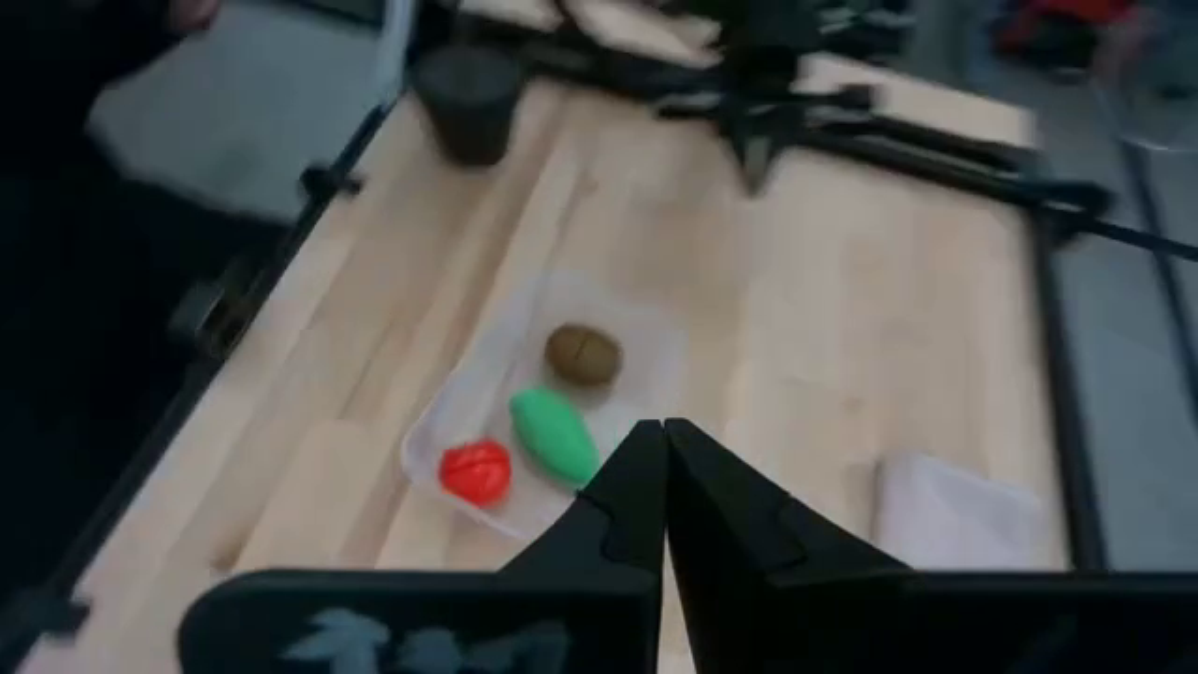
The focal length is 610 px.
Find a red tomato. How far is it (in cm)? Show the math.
Position in the image: (476, 465)
Endpoints: (438, 472), (510, 472)
Size in the image = 510 − 438 = 72 px
Real size ≈ 5.0 cm
Distance = focal length × real size / size in the image = 610 × 5.0 / 72 = 42.4 cm
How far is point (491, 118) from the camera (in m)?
0.556
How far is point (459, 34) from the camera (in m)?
0.594
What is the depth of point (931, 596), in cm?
3.4
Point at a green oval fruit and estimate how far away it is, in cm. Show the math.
Position in the image: (547, 420)
Endpoints: (532, 457), (578, 410)
Size in the image = √((578 − 532)² + (457 − 410)²) = 66 px
Real size ≈ 4.9 cm
Distance = focal length × real size / size in the image = 610 × 4.9 / 66 = 45.3 cm
